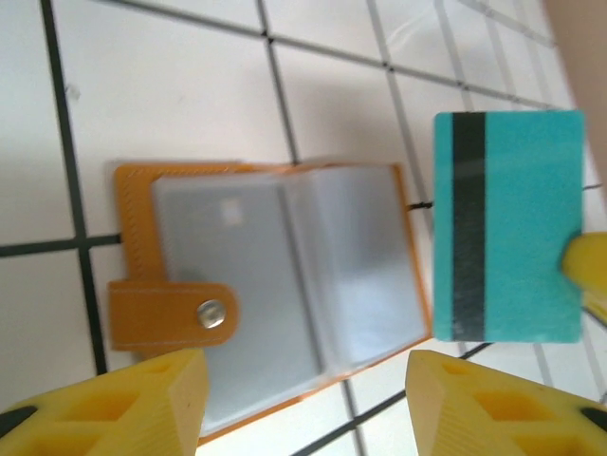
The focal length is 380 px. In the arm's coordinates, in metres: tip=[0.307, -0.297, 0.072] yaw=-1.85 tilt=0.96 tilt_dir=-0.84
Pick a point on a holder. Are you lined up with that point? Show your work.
Holder: pixel (266, 285)
Where the gripper would land if lowered straight down: (215, 361)
Gap right in the image ≈ 0.020 m
Gap up in the image ≈ 0.030 m
Image right, in the arm's axes = (cos(yaw), sin(yaw)) = (cos(-1.85), sin(-1.85)) = (-0.276, -0.961)
Image up, in the arm's axes = (-sin(yaw), cos(yaw)) = (0.961, -0.276)
Move = gap right × image right + gap up × image up = 0.020 × (-0.276, -0.961) + 0.030 × (0.961, -0.276) = (0.023, -0.028) m
Goal = tip + move = (0.307, -0.297) + (0.023, -0.028) = (0.330, -0.325) m
Distance to move = √(0.023² + (-0.028)²) = 0.036 m
Lined up (within 0.02 m)? 0.036 ≥ 0.02, so no
